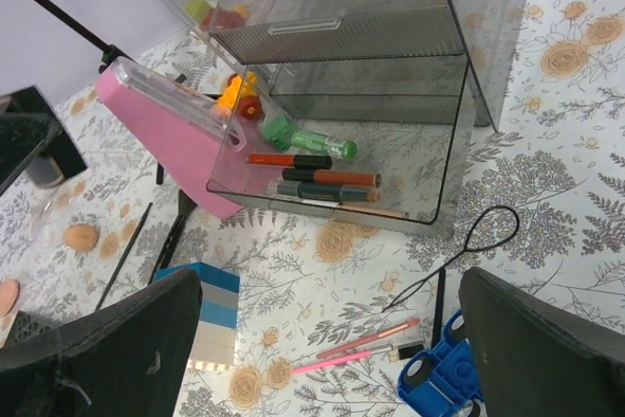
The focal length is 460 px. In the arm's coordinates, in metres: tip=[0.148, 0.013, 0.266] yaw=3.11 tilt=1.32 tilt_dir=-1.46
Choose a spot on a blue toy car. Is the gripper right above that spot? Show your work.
Blue toy car: pixel (438, 385)
Spot straight below the gripper: (489, 361)
Gap right in the image: about -0.031 m
Gap up in the image: about -0.020 m
Image right, in the arm's axes = (cos(yaw), sin(yaw)) = (cos(3.11), sin(3.11)) = (-1.000, 0.032)
Image up, in the arm's axes = (-sin(yaw), cos(yaw)) = (-0.032, -1.000)
Move = gap right * image right + gap up * image up = -0.031 * (-1.000, 0.032) + (-0.020) * (-0.032, -1.000) = (0.032, 0.019) m
New position = tip + move = (0.148, 0.013) + (0.032, 0.019) = (0.180, 0.032) m
Length of the move = sqrt(0.032^2 + 0.019^2) = 0.037 m
Lined up (within 0.02 m)? 0.037 >= 0.02, so no
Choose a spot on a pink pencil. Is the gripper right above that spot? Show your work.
Pink pencil: pixel (366, 354)
Spot straight below the gripper: (489, 361)
Gap right in the image: about -0.105 m
Gap up in the image: about 0.012 m
Image right, in the arm's axes = (cos(yaw), sin(yaw)) = (cos(3.11), sin(3.11)) = (-1.000, 0.032)
Image up, in the arm's axes = (-sin(yaw), cos(yaw)) = (-0.032, -1.000)
Move = gap right * image right + gap up * image up = -0.105 * (-1.000, 0.032) + 0.012 * (-0.032, -1.000) = (0.105, -0.015) m
New position = tip + move = (0.148, 0.013) + (0.105, -0.015) = (0.253, -0.002) m
Length of the move = sqrt(0.105^2 + (-0.015)^2) = 0.106 m
Lined up (within 0.02 m)? 0.106 >= 0.02, so no
